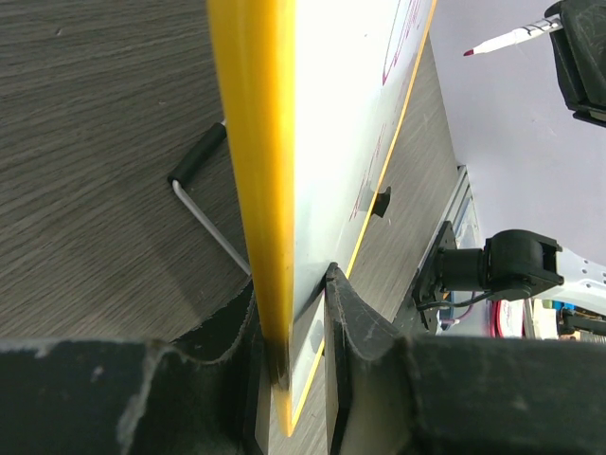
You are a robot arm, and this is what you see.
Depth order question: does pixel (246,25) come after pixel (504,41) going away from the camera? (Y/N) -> N
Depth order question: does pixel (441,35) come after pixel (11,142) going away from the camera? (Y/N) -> Y
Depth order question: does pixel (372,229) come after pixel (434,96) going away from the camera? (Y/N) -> N
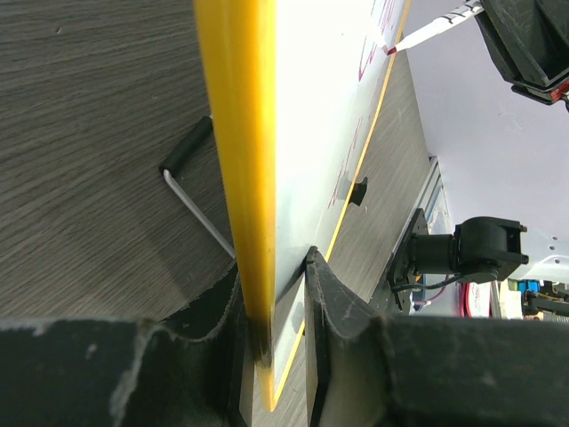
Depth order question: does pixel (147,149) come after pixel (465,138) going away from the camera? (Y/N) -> N
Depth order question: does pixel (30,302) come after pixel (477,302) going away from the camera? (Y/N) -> N
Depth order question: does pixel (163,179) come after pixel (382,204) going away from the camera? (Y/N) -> N
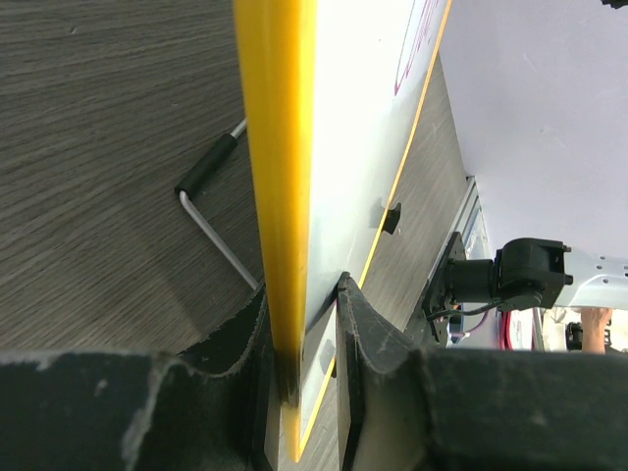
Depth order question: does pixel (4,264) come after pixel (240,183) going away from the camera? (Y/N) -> N
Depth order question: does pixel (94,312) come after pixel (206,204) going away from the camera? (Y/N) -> N
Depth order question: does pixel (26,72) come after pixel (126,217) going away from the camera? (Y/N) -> N
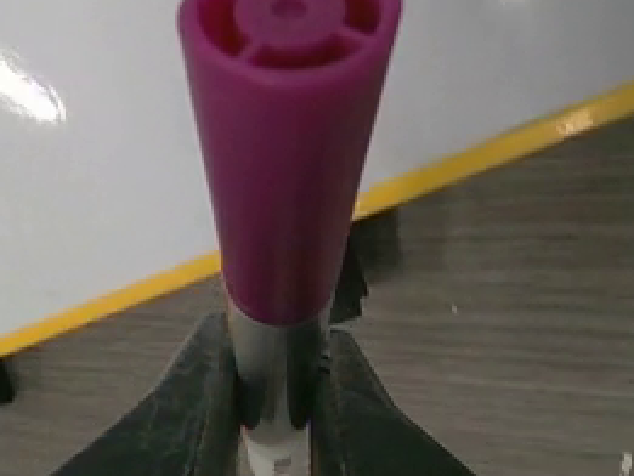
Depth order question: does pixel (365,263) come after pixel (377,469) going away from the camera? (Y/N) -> Y
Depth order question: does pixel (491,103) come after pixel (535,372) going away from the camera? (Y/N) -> N
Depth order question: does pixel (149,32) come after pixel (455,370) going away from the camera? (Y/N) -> N
